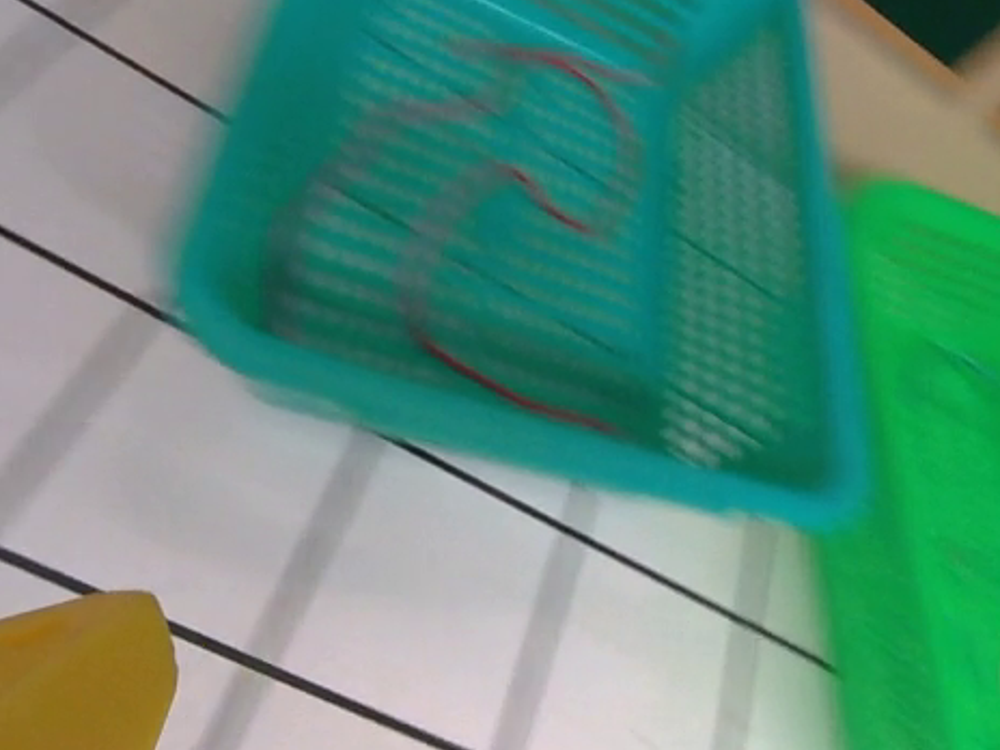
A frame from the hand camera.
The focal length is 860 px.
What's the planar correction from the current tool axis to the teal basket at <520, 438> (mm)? left by 20 mm; down by 78 mm
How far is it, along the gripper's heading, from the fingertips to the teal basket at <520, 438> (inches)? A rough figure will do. 6 in
